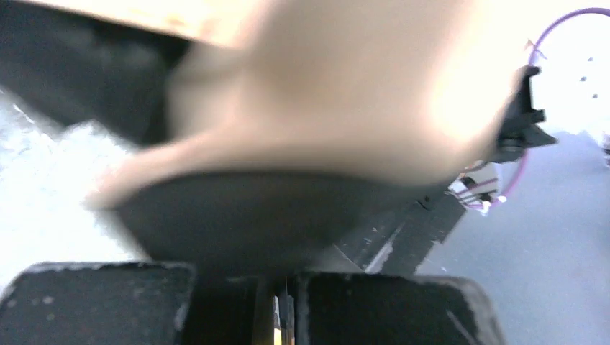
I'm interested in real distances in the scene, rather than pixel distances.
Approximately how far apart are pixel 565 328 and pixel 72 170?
0.664 metres

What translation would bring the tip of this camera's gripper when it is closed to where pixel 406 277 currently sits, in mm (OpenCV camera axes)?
(18, -6, -114)

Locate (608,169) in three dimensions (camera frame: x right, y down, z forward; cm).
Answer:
(53.3, -0.8, 53.9)

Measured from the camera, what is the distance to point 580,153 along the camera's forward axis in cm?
52.7

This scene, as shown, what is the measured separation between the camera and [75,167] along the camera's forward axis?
0.308 meters

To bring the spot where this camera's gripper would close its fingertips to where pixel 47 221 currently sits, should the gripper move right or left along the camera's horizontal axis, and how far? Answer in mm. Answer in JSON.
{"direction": "left", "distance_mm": 238}

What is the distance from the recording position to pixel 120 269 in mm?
35

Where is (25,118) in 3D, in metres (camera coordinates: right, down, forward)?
(-0.275, -0.055, 0.303)

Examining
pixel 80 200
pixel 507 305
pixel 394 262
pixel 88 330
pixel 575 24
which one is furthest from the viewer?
pixel 575 24

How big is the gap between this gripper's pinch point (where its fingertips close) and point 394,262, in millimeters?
275

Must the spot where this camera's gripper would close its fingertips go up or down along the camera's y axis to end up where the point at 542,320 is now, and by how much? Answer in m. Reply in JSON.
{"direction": "down", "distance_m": 0.189}

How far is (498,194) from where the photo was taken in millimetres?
452

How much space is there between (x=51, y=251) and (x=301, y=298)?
353 millimetres

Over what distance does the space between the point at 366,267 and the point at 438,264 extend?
10.4 centimetres

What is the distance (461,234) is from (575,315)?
0.747ft

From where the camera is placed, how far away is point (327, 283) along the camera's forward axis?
3.5 cm

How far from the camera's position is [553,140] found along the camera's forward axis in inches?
12.30

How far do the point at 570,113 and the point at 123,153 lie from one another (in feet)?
1.416

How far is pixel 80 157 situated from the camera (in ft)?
1.019

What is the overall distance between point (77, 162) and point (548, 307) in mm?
629

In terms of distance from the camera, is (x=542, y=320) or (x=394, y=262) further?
(x=542, y=320)

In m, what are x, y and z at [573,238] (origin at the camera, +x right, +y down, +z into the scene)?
(0.425, 0.101, 0.484)

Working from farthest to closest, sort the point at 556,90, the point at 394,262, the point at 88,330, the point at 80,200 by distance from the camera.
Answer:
the point at 394,262, the point at 80,200, the point at 556,90, the point at 88,330

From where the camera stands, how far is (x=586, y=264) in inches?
18.91

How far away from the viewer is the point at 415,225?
0.401m

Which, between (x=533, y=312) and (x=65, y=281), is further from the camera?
(x=533, y=312)

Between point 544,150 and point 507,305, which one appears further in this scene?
point 544,150
